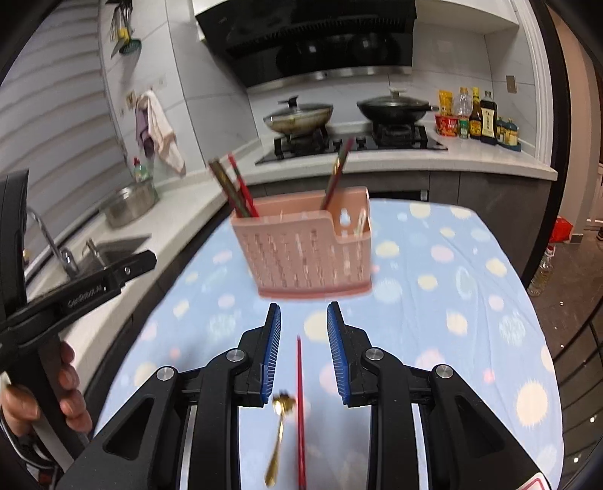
* **the red chopstick near (x=300, y=407) observed depth:** 22 cm
* **the gold spoon near (x=279, y=433) observed depth:** 20 cm
* **the dotted blue cloth near (x=452, y=302) distance from viewpoint:** 29 cm
* **depth reading for the spot at (x=152, y=320):** 36 cm
* **line length the pink slotted utensil holder near (x=305, y=248) to the dotted blue cloth near (x=452, y=302):** 23 cm
